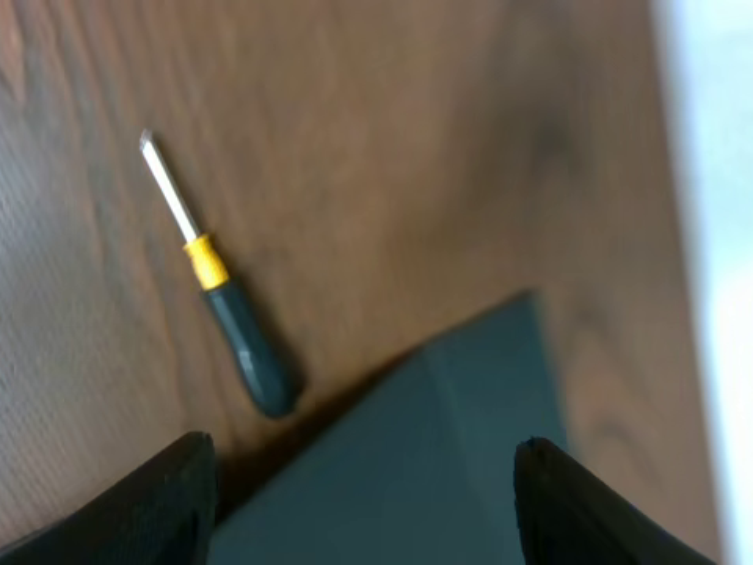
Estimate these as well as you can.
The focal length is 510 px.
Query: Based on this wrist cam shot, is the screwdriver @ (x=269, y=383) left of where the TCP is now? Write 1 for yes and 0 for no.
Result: 1
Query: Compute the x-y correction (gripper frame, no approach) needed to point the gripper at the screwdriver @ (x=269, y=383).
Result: left by 2.0in, then down by 3.5in
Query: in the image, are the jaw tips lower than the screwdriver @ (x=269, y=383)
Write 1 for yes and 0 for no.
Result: 1
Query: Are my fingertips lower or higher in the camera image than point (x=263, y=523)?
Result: higher
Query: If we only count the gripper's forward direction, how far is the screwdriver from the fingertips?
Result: 5.5in
